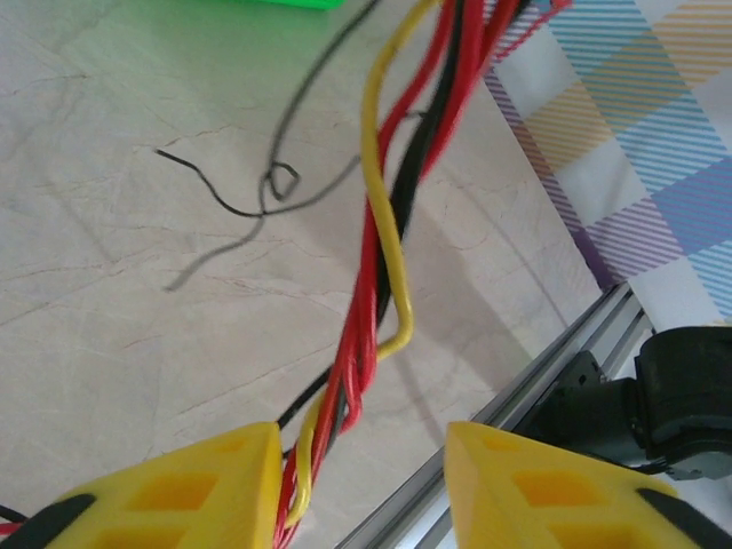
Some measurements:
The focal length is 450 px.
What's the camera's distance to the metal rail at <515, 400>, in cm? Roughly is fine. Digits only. 35
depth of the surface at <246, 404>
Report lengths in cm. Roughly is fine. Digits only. 22
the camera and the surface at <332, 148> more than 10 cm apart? Yes
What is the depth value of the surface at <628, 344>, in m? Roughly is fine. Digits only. 0.53
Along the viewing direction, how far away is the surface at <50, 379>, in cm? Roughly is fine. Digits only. 18
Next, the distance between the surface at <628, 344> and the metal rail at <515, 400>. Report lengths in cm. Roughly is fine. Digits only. 26
